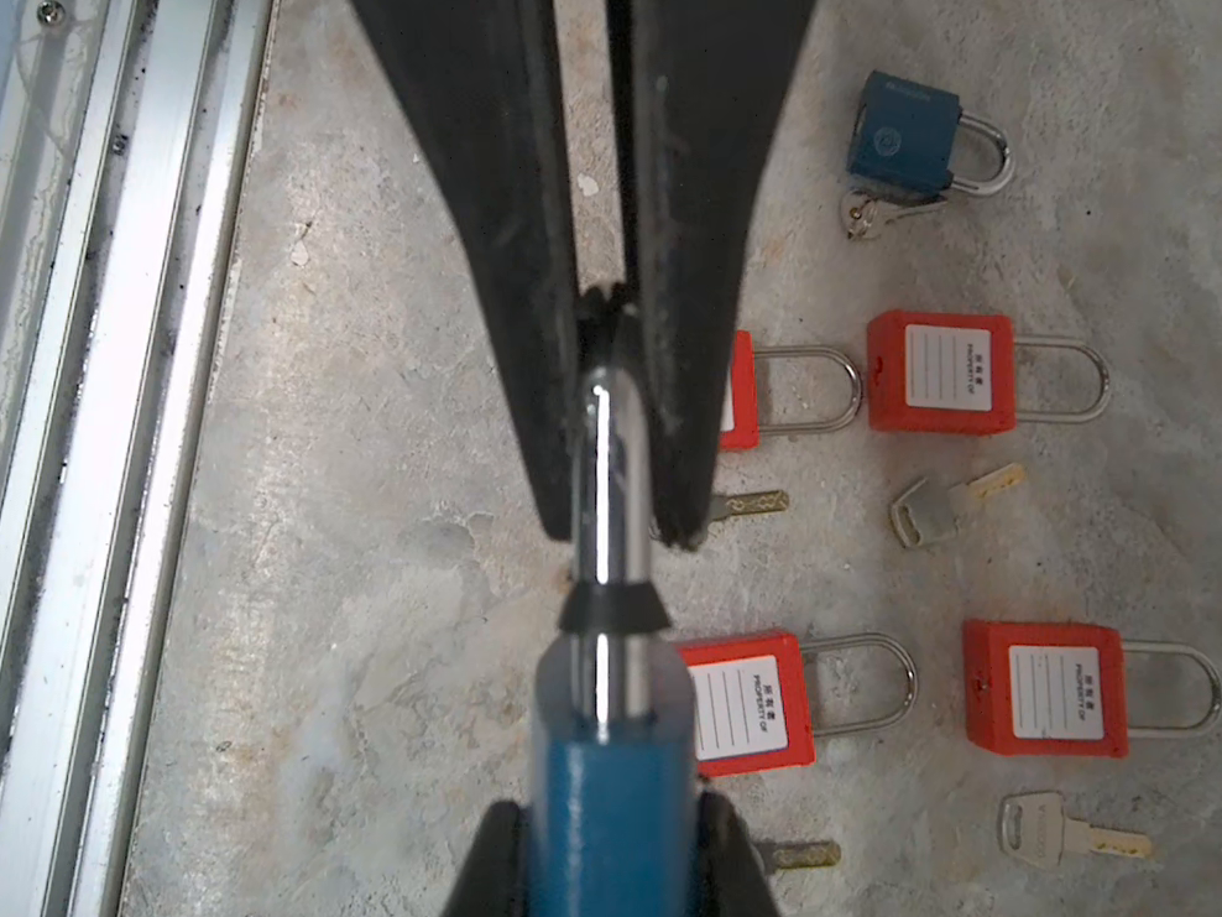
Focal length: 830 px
Operator: Moving the blue padlock at (x=913, y=118) the least distance sideways to touch a side border, which border, right or left, would it touch?
Robot: Right.
Operator: If pixels are streamed from the bottom row upward, does the small key at (x=1044, y=834) arrive after the blue padlock at (x=913, y=118)?
Robot: No.
Operator: If this photo were printed and then turned round through a half circle, which side would the small key at (x=1044, y=834) be on, right or left?
Robot: Left.
